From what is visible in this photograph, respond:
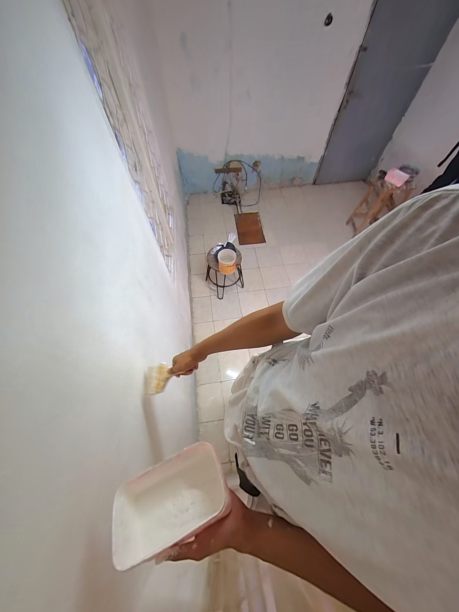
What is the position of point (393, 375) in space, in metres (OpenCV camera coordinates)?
(0.141, 0.060, 0.189)

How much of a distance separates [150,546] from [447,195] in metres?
0.620

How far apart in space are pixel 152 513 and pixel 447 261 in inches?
22.24

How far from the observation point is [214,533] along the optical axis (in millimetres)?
365

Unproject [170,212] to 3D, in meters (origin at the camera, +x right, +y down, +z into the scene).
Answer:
(-0.508, -0.801, 1.889)

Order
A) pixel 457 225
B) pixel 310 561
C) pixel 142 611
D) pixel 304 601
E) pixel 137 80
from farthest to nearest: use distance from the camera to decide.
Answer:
pixel 137 80
pixel 142 611
pixel 304 601
pixel 310 561
pixel 457 225

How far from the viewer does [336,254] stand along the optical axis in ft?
1.040

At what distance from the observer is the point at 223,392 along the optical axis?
6.372ft

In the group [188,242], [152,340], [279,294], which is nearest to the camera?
[152,340]

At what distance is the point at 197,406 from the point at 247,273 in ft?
4.835

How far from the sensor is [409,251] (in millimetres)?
206

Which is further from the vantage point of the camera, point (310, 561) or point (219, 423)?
point (219, 423)

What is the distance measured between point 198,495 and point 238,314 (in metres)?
1.945

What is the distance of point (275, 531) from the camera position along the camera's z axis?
36.6 centimetres

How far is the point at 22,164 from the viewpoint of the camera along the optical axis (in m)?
0.653

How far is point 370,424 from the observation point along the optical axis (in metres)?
0.204

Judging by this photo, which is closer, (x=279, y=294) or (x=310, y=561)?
(x=310, y=561)

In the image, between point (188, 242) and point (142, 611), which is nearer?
point (142, 611)

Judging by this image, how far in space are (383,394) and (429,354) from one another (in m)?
0.053

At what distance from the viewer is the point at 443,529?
0.475 ft

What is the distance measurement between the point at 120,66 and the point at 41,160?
755 mm

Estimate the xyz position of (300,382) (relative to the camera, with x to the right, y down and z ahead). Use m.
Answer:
(0.105, 0.114, 0.327)

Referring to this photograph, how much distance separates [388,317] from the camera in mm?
203
